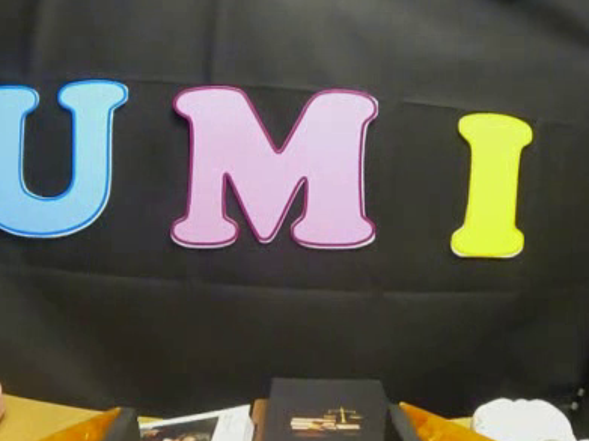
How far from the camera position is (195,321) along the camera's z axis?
894 millimetres

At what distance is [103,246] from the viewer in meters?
0.87

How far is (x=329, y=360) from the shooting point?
3.043 ft

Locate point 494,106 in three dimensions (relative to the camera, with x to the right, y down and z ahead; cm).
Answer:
(41.1, -26.5, 92.9)

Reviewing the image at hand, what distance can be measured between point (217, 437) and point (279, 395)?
0.14 m

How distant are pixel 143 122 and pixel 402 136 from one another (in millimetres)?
485

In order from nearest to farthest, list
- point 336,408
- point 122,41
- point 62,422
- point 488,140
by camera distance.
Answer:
point 336,408
point 62,422
point 122,41
point 488,140

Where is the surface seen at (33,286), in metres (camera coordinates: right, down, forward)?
(-0.503, 0.150, 0.858)

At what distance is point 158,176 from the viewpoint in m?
0.87

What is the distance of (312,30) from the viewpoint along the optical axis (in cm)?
87.9

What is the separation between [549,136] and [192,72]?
0.75 m

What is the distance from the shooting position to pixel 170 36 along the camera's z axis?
850 millimetres

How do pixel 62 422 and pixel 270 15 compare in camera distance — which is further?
pixel 270 15

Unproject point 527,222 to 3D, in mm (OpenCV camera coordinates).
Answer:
(489, 5, 956)

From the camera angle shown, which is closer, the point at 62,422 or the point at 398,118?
the point at 62,422

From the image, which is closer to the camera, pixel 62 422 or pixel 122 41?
pixel 62 422

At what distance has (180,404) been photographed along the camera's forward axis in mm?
897

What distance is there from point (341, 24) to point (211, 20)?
0.816 ft

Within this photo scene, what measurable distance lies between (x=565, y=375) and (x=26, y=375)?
119.6cm

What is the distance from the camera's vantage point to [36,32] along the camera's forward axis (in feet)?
2.68

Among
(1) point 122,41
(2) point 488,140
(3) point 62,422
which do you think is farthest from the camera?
(2) point 488,140

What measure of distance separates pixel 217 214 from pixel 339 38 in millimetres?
449

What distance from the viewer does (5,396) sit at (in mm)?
781
